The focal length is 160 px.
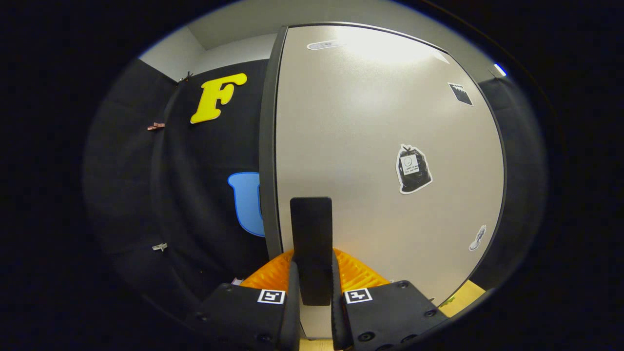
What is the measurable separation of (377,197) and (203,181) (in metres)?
0.713

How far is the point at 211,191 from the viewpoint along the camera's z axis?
598 mm

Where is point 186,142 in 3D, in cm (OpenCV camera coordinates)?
(-63.4, -22.5, 57.6)

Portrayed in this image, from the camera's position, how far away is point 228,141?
2.013ft

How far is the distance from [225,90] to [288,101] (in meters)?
0.755

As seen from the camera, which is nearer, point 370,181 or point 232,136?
point 370,181

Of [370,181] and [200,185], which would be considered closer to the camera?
[370,181]

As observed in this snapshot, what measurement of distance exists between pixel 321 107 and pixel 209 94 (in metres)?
0.842

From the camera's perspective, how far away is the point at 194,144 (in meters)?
0.585

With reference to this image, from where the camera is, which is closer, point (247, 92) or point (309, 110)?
point (309, 110)

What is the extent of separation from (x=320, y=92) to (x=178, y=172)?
773mm

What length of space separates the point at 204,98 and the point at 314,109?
83.6cm

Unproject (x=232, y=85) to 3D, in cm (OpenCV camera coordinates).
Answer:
(-43.5, -58.3, 60.6)

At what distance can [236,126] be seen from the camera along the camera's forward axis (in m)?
0.618

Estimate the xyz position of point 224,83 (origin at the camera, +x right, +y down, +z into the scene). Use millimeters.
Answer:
(-492, -612, 595)

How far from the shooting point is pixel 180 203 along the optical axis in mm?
557

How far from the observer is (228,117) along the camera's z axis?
0.613 meters

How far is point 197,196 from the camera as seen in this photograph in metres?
0.578

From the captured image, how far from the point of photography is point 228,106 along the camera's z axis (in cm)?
61.3

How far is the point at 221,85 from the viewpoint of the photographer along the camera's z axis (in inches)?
23.41

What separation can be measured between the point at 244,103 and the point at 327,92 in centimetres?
65.3
